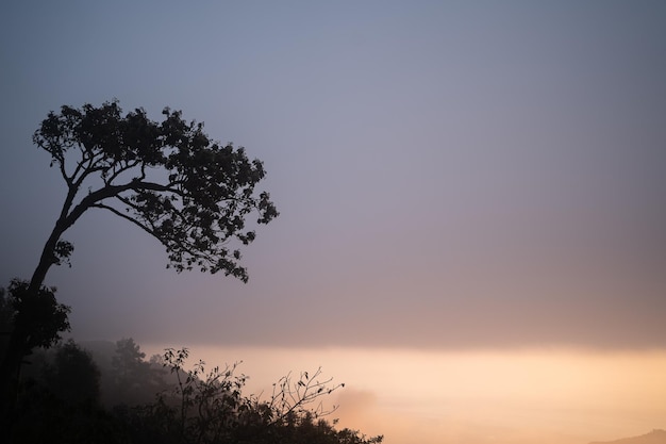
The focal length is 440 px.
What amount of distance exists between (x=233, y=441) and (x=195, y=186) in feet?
43.1

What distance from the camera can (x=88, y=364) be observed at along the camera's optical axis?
48906mm

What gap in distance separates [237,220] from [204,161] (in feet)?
12.8

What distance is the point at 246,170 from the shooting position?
79.9 feet

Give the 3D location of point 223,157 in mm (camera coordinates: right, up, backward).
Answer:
(-5795, 3449, -23375)

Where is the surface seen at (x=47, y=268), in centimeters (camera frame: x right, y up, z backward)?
(-1409, -231, -2169)

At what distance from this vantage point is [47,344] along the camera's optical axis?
20312 millimetres

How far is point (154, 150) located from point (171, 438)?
14.7 m

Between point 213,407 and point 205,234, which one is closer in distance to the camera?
point 213,407

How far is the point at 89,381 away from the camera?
1879 inches

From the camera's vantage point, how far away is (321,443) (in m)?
21.8

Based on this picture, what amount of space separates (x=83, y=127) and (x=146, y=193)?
473 cm

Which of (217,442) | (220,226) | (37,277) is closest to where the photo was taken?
(217,442)

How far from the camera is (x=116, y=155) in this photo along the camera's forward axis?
24.3 metres

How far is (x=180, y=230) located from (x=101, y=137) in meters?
6.49

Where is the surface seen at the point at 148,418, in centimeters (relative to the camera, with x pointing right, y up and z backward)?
(-799, -852, -1903)

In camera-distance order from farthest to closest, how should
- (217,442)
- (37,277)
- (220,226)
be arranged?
(220,226) > (37,277) > (217,442)

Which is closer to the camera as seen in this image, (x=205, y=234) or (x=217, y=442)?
(x=217, y=442)

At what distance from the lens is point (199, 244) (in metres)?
25.9

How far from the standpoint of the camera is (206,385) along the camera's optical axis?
56.0 feet

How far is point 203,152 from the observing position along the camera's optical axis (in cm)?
2314

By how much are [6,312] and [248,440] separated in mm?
52059

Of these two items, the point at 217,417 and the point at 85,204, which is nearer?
the point at 217,417
